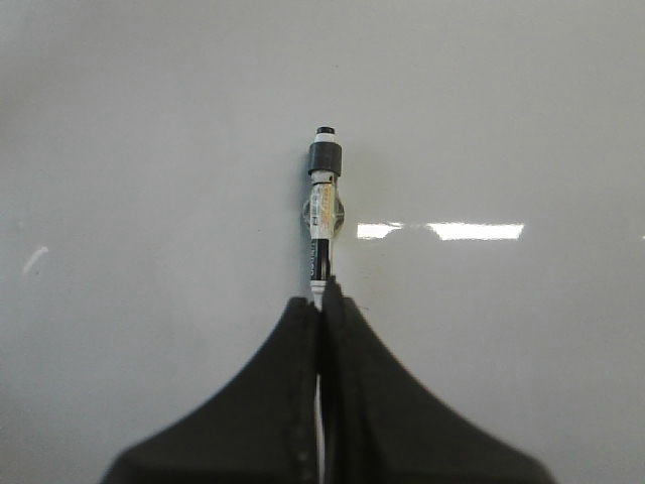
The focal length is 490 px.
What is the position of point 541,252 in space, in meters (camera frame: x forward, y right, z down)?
(0.361, 0.159, 0.024)

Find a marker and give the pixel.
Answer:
[320,216]

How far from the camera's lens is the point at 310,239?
36.1 cm

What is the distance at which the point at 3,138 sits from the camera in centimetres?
37.1

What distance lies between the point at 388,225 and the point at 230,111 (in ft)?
0.481

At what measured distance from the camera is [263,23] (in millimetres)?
383

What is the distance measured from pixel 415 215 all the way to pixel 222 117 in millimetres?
163

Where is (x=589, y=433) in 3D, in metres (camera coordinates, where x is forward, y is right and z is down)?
(0.347, 0.185, 0.148)

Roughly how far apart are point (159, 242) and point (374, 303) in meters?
0.163

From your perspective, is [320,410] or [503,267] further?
[503,267]

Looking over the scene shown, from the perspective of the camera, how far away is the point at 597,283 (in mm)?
358

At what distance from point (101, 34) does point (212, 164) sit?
0.440ft

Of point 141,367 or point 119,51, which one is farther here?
point 119,51

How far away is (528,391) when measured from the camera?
0.350 metres

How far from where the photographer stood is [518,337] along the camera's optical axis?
0.355 meters

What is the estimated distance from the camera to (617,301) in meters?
0.356

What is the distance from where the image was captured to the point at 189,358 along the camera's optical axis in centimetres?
35.4
